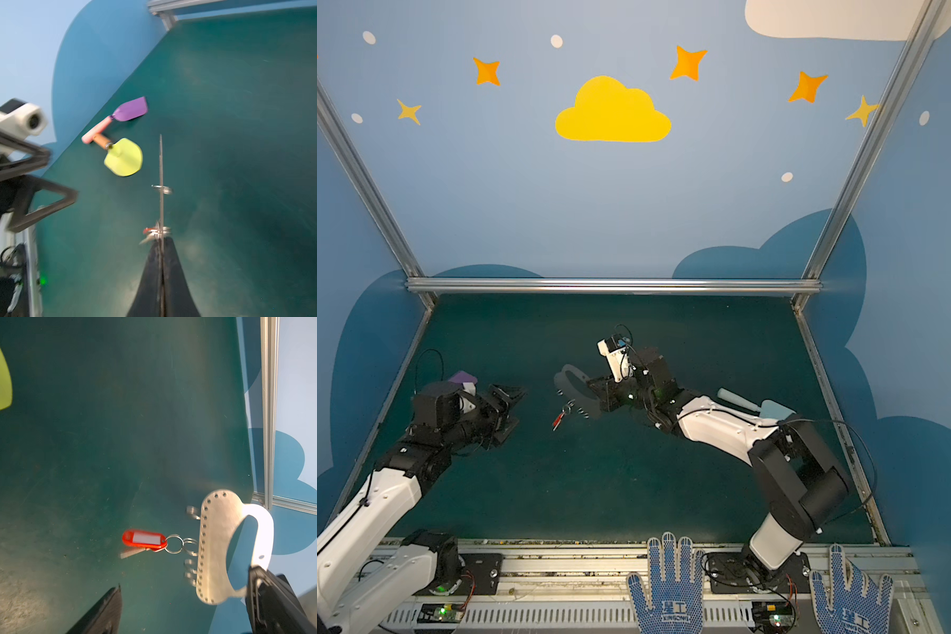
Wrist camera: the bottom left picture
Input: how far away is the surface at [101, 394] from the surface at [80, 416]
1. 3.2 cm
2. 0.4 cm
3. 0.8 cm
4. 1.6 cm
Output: 1
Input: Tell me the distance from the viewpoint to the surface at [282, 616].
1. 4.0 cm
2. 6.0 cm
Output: 2
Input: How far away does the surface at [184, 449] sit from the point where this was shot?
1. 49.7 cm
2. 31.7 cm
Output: 2
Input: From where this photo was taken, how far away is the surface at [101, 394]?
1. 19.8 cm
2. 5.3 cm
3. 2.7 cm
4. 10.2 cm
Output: 1
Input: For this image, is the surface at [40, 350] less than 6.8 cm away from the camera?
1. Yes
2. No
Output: 2
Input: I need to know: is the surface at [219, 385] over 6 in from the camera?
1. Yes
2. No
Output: 1
